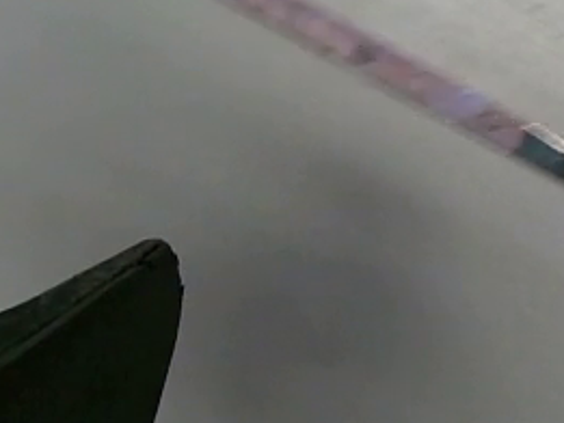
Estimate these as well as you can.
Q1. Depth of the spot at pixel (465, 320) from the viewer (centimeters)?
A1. 29.3cm.

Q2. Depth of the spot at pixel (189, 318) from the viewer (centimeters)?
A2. 30.5cm.

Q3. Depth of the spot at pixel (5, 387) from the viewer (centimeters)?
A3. 9.8cm.

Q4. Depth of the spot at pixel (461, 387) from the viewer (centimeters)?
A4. 29.8cm.

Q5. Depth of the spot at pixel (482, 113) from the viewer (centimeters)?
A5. 27.9cm.

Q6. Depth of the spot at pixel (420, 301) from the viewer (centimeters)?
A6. 29.4cm.

